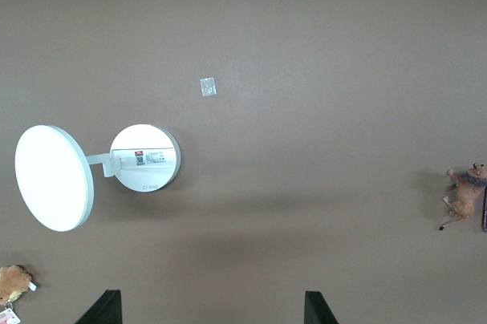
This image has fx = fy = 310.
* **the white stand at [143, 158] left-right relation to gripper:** Left
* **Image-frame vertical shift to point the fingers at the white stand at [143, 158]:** Up
